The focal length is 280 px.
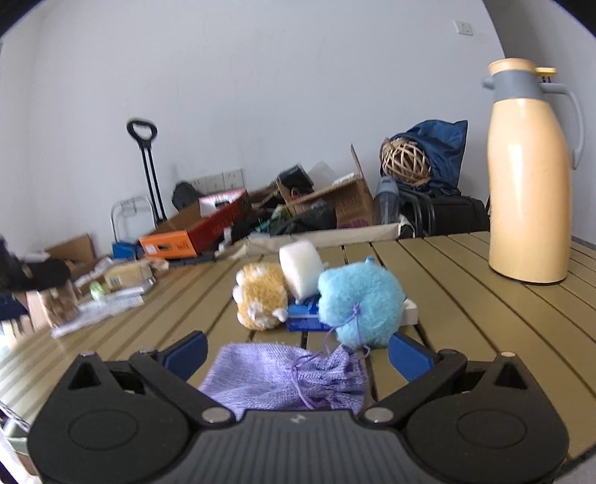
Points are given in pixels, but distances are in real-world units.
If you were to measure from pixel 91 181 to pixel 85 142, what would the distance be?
0.245 m

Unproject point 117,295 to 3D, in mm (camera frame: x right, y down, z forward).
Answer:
(-398, 60, 511)

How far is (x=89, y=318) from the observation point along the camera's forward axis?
405 millimetres

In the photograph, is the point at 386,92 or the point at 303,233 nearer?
the point at 303,233

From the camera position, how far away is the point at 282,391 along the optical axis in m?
0.168

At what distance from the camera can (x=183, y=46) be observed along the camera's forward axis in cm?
92.0

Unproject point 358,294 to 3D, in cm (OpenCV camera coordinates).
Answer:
(5.4, 2.4, 24.6)

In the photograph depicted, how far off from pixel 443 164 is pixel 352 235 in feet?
1.720

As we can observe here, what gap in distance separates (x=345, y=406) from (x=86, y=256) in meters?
1.695

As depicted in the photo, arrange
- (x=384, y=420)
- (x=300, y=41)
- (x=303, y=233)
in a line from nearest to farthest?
(x=384, y=420) < (x=303, y=233) < (x=300, y=41)

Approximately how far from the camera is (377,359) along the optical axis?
0.742 feet

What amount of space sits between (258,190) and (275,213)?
30.9cm

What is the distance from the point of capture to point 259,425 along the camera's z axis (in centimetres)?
5.3

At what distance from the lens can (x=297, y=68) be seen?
3.120 feet

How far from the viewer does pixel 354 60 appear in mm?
916

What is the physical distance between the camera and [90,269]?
3.622 ft

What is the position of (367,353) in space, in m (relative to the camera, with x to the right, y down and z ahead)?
(0.061, 0.077, 0.236)

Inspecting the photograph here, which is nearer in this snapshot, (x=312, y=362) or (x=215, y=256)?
(x=312, y=362)

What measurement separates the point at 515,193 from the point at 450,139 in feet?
2.380

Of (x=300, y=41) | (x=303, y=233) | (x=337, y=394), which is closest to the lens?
(x=337, y=394)

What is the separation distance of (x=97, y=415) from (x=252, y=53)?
4.378 ft

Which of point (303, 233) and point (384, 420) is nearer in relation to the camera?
point (384, 420)

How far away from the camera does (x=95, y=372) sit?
6.4 centimetres
